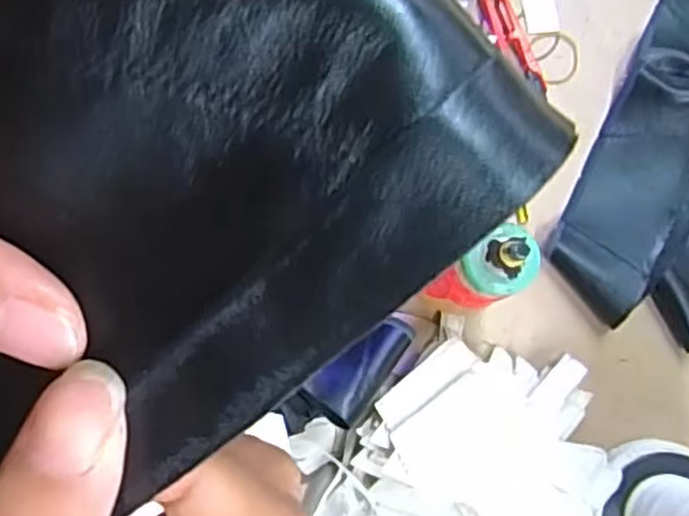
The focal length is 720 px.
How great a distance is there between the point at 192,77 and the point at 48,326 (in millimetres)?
50

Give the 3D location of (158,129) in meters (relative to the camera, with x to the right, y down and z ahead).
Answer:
(-0.030, -0.020, 0.111)

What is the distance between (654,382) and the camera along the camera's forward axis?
0.586 m

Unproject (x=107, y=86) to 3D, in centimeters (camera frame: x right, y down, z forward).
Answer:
(-3.7, -2.7, 10.7)

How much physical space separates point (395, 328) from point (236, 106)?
41.0 cm

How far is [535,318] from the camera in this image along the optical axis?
1.911 ft

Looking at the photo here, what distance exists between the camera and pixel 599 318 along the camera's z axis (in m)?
0.578

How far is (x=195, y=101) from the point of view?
107 mm

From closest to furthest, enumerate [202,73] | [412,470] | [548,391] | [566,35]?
[202,73], [412,470], [548,391], [566,35]

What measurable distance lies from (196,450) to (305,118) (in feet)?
0.190

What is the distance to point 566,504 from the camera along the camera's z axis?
0.526m

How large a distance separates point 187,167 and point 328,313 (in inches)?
1.27

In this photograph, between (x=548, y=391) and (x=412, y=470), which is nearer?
(x=412, y=470)

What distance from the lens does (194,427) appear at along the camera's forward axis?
0.120 meters

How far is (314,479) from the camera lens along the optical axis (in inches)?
21.16

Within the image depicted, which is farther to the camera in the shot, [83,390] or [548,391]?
[548,391]

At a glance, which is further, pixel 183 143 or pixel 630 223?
pixel 630 223

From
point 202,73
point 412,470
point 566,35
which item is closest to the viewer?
point 202,73

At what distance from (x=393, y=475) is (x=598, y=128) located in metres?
0.317

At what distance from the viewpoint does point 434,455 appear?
1.626 feet

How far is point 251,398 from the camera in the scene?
116 mm

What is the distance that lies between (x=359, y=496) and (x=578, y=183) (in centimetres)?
29.6

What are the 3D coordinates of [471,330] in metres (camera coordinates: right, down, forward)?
(0.095, 0.055, 0.575)
